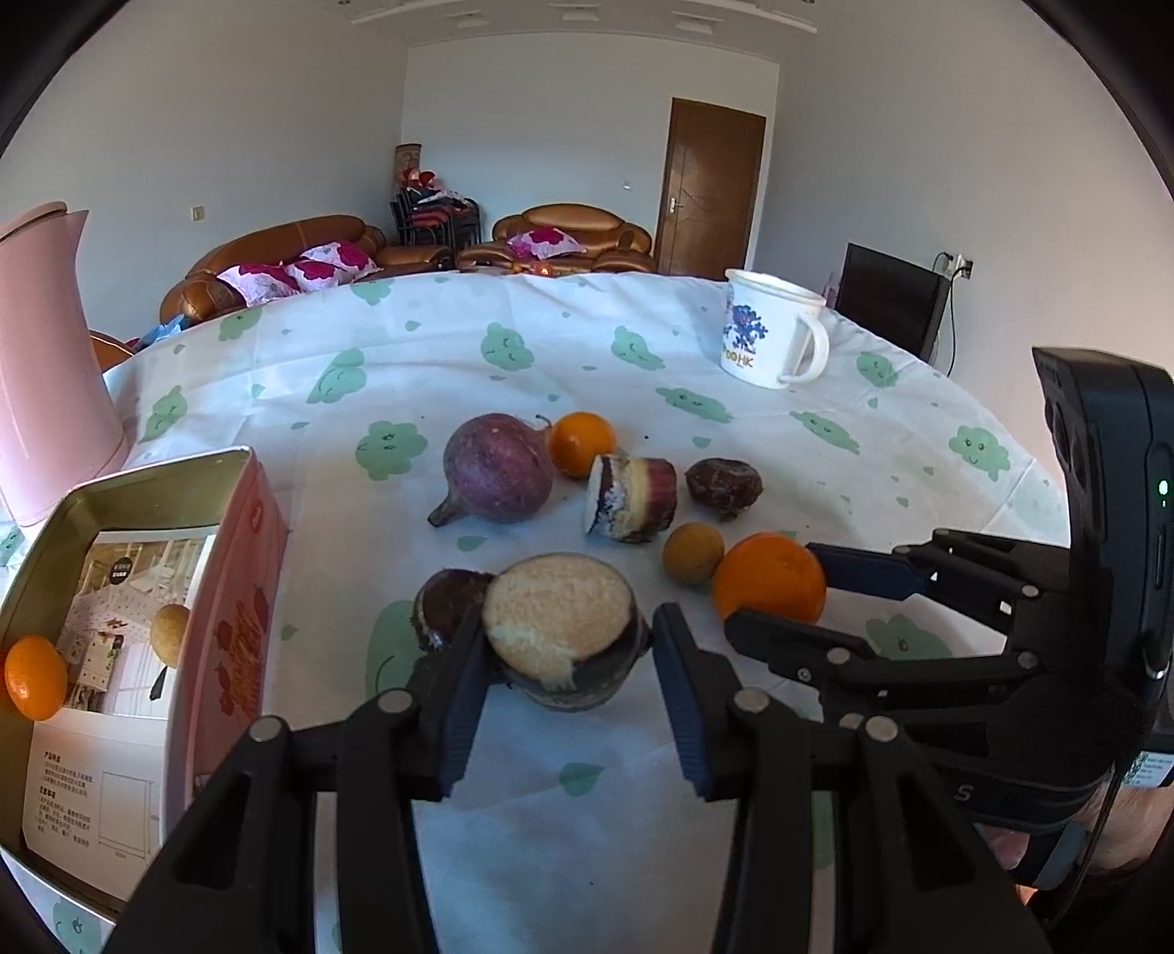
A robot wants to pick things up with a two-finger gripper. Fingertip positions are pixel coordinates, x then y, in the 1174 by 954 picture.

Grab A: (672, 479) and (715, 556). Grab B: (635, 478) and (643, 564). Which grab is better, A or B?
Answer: B

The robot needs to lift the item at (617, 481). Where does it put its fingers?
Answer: [[586, 473], [621, 572]]

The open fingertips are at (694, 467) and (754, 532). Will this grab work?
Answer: Yes

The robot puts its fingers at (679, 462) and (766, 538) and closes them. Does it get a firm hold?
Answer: Yes

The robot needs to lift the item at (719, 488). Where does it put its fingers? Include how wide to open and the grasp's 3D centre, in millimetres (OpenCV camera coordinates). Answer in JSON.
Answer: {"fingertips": [[664, 478], [773, 517]], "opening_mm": 62, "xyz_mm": [76, -3, 228]}

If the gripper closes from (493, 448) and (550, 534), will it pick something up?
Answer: Yes

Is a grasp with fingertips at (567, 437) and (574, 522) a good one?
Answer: No

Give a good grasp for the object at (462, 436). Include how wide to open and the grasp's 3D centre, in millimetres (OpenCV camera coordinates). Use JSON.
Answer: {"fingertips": [[423, 492], [572, 478]], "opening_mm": 69, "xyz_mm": [-35, -8, 204]}

